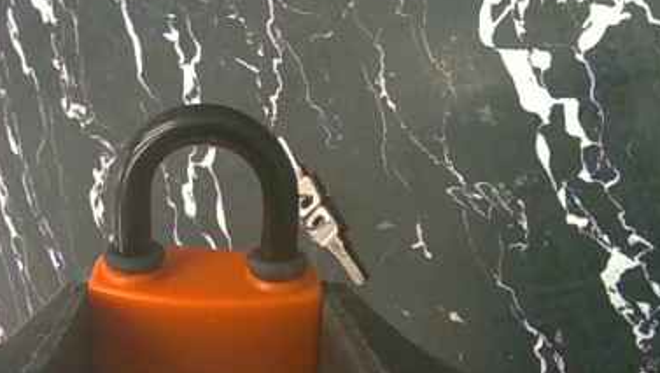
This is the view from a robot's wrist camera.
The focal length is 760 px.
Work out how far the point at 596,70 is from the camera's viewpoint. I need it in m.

0.273 meters

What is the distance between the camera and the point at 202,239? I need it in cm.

43.8 centimeters

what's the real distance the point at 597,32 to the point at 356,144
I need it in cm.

11.5 centimeters

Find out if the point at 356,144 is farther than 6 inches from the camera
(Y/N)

Y

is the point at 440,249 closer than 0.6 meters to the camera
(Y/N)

Y

